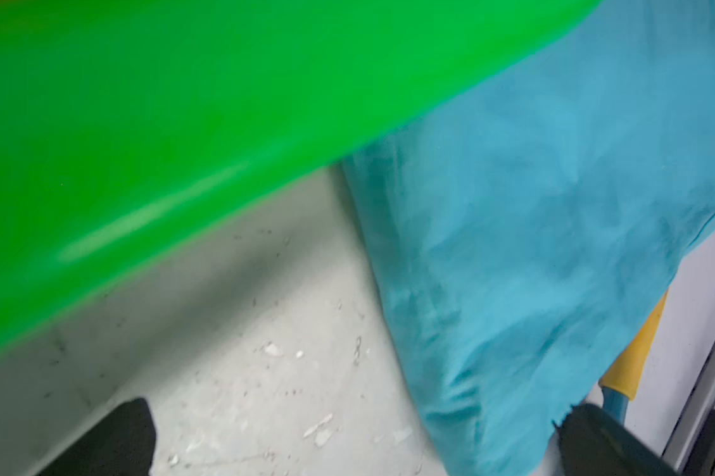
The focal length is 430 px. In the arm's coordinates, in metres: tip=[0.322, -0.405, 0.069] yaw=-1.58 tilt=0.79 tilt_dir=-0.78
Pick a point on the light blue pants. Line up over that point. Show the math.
Light blue pants: pixel (555, 206)
Going straight down, the gripper lands at: (279, 365)
Error right in the picture ~ 0.098 m
Error up in the picture ~ 0.048 m
Picture right, in the arm's axes = (cos(yaw), sin(yaw)) = (cos(-1.58), sin(-1.58)) = (-0.009, -1.000)
Picture up, in the arm's axes = (-sin(yaw), cos(yaw)) = (1.000, -0.009)
Move = error right * picture right + error up * picture up = 0.098 * (-0.009, -1.000) + 0.048 * (1.000, -0.009) = (0.047, -0.098) m
Target = tip + move = (0.322, -0.405) + (0.047, -0.098) = (0.369, -0.503) m
Length of the move = sqrt(0.047**2 + (-0.098)**2) = 0.109 m
Lined up before moving (within 0.02 m)? 0.109 >= 0.02, so no
